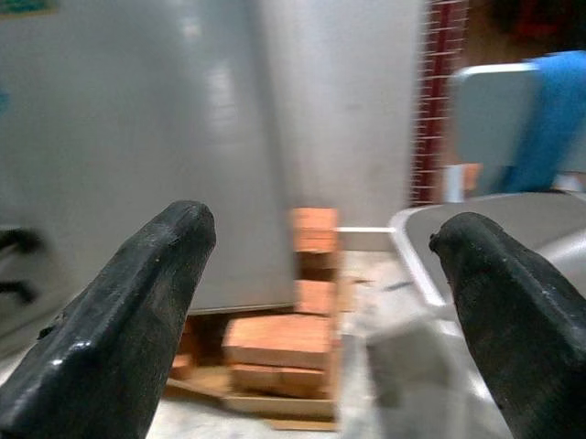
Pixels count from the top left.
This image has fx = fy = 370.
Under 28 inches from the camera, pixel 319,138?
no
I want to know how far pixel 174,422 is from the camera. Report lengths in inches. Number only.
32.4
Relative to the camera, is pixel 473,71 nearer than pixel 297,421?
yes
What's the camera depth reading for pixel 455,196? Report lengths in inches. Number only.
35.7
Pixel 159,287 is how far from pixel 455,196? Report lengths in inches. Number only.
37.0
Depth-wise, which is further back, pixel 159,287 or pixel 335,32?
pixel 335,32
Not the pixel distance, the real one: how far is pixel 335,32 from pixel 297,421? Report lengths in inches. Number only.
34.1
